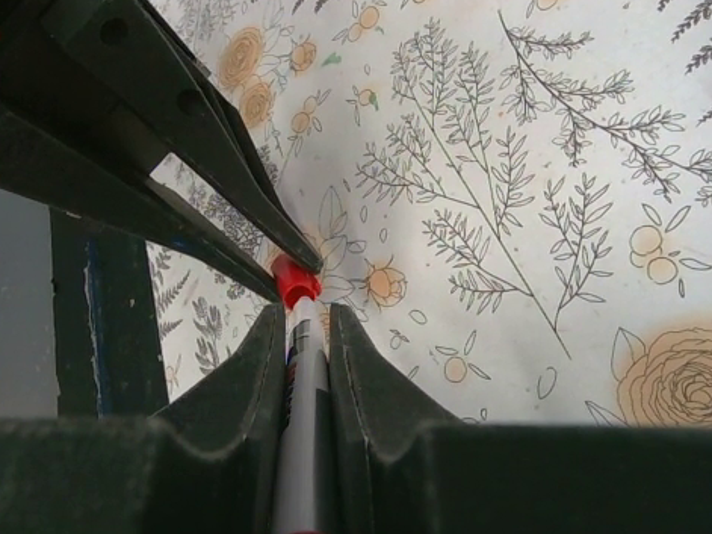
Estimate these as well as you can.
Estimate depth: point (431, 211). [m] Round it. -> 0.24
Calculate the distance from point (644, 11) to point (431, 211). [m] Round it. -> 0.10
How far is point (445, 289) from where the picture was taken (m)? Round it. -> 0.23
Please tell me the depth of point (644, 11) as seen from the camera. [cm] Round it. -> 20
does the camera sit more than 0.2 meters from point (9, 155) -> no
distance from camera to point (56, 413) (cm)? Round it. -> 40
